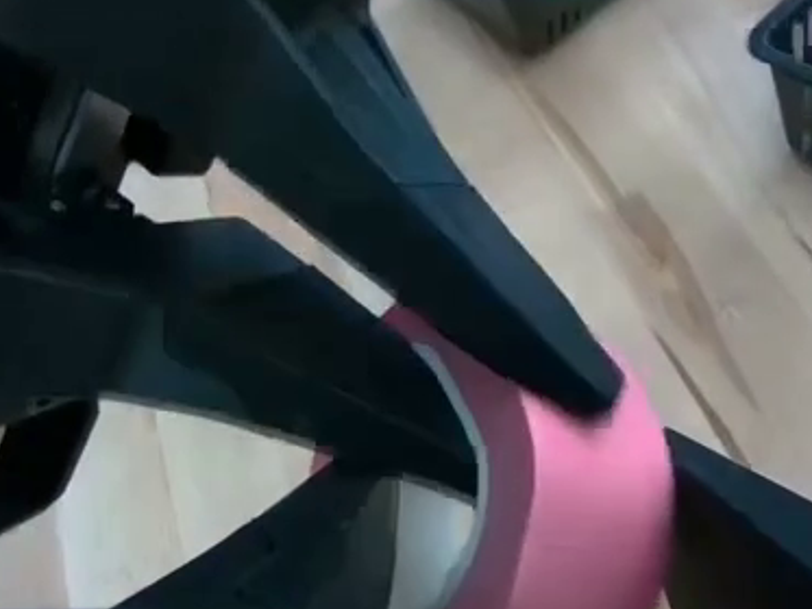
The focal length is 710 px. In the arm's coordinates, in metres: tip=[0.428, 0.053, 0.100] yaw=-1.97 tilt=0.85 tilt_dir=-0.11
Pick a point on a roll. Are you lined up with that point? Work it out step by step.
Roll: pixel (571, 527)
Going straight down, the gripper lands at: (536, 469)
Error right in the image ~ 0.009 m
Error up in the image ~ -0.014 m
Image right, in the arm's axes = (cos(yaw), sin(yaw)) = (cos(-1.97), sin(-1.97)) = (-0.389, -0.921)
Image up, in the arm's axes = (-sin(yaw), cos(yaw)) = (0.921, -0.389)
Move = error right * image right + error up * image up = 0.009 * (-0.389, -0.921) + (-0.014) * (0.921, -0.389) = (-0.016, -0.003) m
New position = tip + move = (0.428, 0.053) + (-0.016, -0.003) = (0.412, 0.050) m
Length of the move = sqrt((-0.016)**2 + (-0.003)**2) = 0.016 m
Lined up (within 0.02 m)? 0.016 < 0.02, so yes
